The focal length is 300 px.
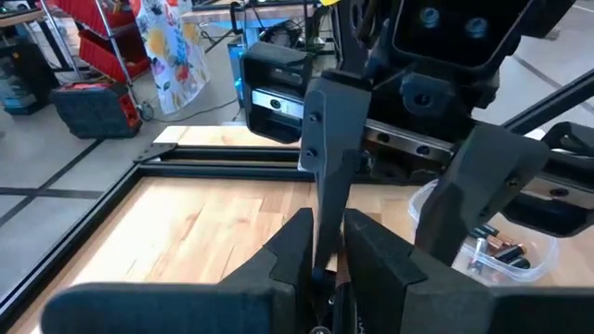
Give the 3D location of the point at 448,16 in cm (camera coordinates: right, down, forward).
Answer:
(6.0, -6.2, 12.0)

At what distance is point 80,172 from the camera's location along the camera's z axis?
7.055 feet

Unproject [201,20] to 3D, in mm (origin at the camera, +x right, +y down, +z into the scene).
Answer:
(-617, -946, 1898)

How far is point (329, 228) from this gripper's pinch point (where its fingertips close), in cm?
0.4

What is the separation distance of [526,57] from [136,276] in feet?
12.081

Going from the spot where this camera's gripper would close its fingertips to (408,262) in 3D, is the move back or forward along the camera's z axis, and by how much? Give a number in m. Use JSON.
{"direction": "back", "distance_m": 0.043}

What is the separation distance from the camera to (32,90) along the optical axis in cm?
313.0

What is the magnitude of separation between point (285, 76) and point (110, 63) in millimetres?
2949

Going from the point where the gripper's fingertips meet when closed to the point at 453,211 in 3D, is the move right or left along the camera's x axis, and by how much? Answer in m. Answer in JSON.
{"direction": "right", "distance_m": 0.050}

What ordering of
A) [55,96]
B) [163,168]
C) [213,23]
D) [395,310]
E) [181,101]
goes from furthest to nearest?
[181,101]
[55,96]
[213,23]
[163,168]
[395,310]

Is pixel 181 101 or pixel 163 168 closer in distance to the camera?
pixel 163 168

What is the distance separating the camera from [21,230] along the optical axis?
171.0 cm

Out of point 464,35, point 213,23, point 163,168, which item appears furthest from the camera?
point 213,23

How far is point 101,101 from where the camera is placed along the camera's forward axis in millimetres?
2343

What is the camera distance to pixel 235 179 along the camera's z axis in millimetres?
513

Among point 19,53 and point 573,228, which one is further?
point 19,53

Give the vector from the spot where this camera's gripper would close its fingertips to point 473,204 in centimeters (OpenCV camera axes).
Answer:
(5.9, -0.5, 0.8)

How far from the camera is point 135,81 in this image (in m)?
2.827

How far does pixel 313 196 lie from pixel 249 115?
0.298 m

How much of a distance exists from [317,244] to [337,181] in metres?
0.027

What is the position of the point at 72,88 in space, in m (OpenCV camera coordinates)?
(-1.800, -0.646, 2.369)

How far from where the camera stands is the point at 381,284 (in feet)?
0.224

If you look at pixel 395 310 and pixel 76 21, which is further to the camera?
pixel 76 21

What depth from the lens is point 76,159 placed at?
7.545 ft

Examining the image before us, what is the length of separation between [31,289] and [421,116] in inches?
18.01

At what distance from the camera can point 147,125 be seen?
2.661m

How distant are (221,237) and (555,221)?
35.9 centimetres
